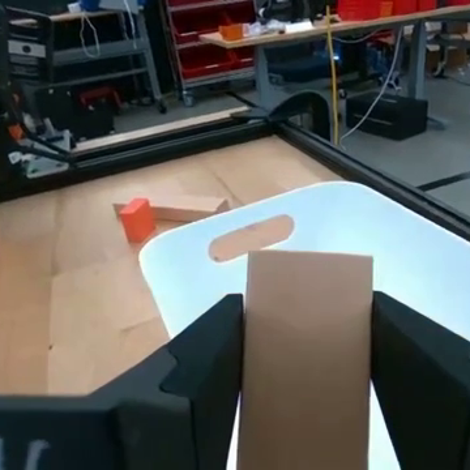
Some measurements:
left or right for the white tray at (x=466, y=281)
Answer:
Right.
Find: distance between gripper tips and the red-orange block at (x=136, y=219). Report lengths in inches. Roughly is fine. Write numbers in words.
Answer:
Eleven inches.
Give the depth of the white tray at (x=466, y=281) relative to the camera. Report lengths in inches. Roughly is fine. Write numbers in words.
Answer:
Eight inches.
Give me the depth of the tan wooden block at (x=306, y=353). Report lengths in inches. Roughly is fine. Write numbers in words.
Answer:
Four inches.
